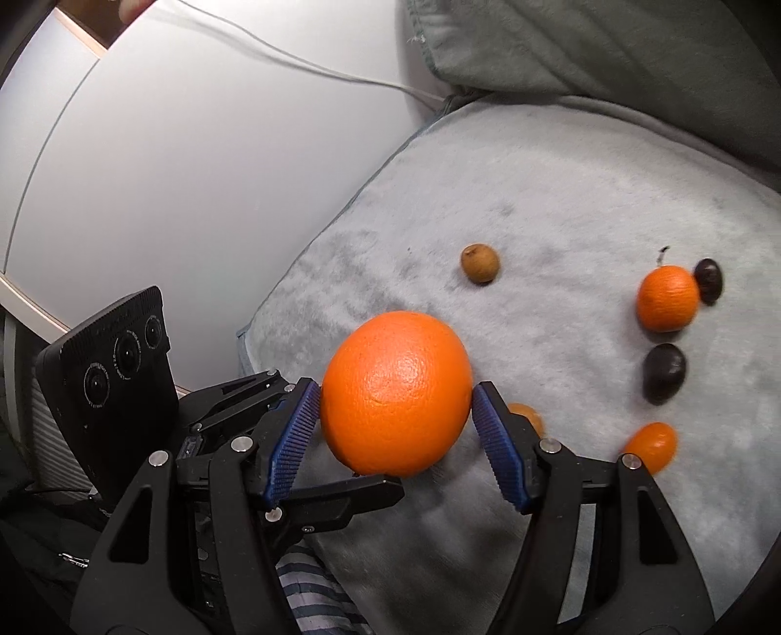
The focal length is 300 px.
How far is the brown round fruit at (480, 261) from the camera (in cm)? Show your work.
Real span ≈ 2.7 cm
Edges: (480, 243), (480, 285)
Span in the image = 285 - 243 = 42 px
Distance from the camera = focal length · real span / span in the image = 300 · 2.7 / 42 = 19.3 cm
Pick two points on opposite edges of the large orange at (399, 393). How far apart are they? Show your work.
Real span ≈ 6.1 cm
Edges: (321, 388), (471, 398)
Span in the image = √((471 - 321)² + (398 - 388)²) = 150 px
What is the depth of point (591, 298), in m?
0.145
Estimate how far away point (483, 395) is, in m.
0.106
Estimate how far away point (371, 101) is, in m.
0.310
